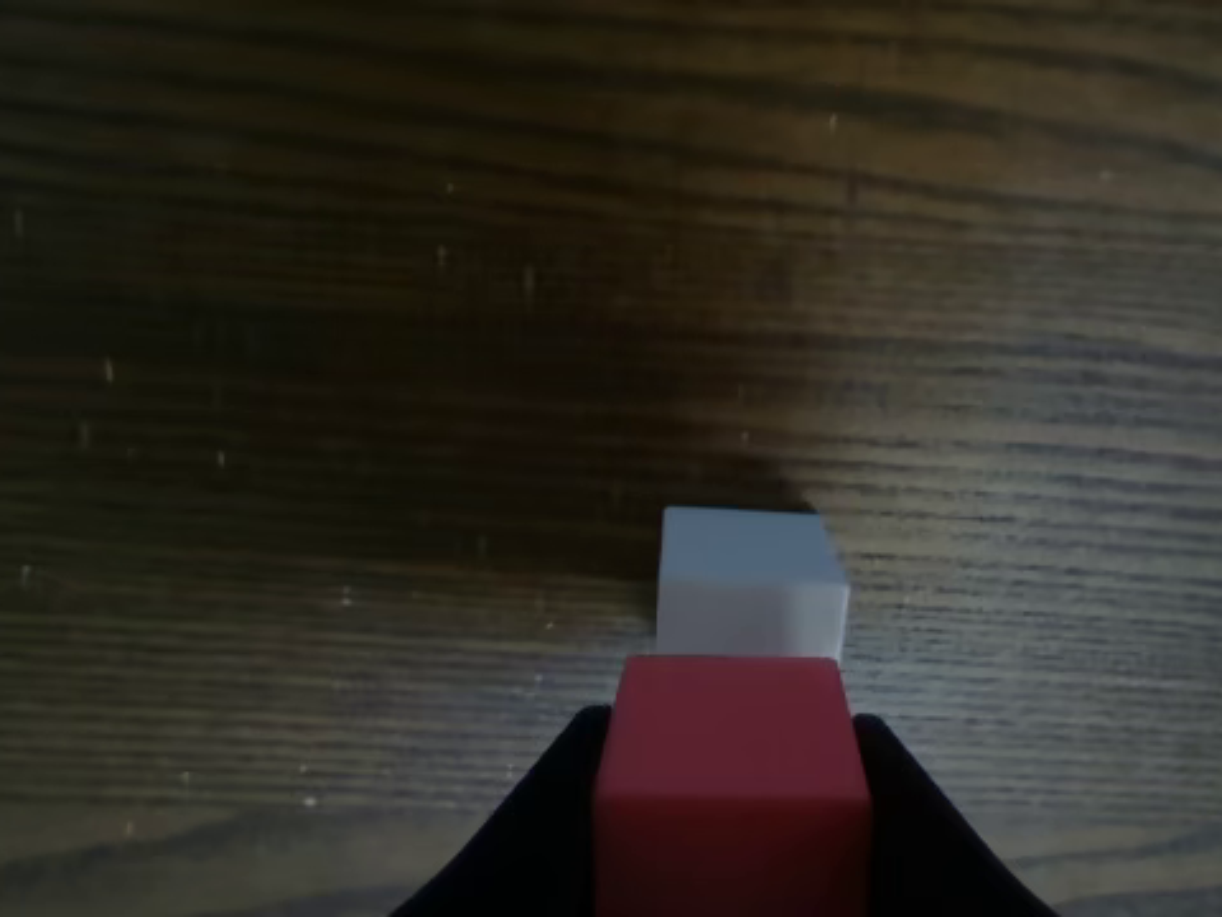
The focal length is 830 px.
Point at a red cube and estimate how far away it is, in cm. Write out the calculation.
Pixel: (729, 798)
Edges: (596, 787), (866, 787)
Apparent size = 866 - 596 = 270 px
Real size ~ 2.6 cm
Distance = focal length * real size / apparent size = 830 * 2.6 / 270 = 8.0 cm
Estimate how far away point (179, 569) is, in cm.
13.4
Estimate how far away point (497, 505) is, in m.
0.133
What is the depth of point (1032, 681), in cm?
14.7
